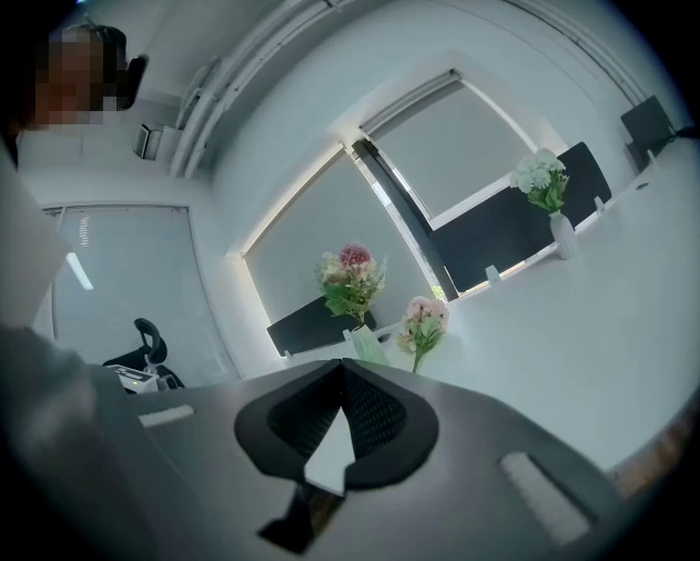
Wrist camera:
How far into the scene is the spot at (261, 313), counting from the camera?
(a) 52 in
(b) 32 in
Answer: (a)
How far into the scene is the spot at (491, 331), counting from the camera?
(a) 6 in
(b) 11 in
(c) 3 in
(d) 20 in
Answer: (b)
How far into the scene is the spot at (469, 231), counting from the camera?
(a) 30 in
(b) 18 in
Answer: (b)
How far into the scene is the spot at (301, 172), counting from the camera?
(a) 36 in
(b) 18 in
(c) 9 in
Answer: (a)
